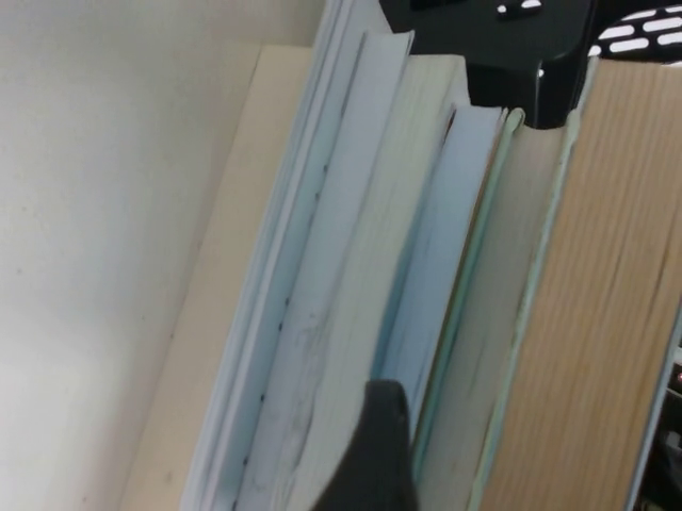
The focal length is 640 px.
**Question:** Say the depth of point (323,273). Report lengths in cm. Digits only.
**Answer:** 19.8

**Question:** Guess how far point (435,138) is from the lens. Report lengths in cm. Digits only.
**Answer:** 19.6

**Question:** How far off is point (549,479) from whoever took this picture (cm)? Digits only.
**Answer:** 12.0

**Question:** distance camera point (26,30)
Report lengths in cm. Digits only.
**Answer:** 14.4

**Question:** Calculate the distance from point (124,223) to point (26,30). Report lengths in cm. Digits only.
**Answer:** 6.0

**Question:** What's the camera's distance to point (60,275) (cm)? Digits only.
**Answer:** 16.9

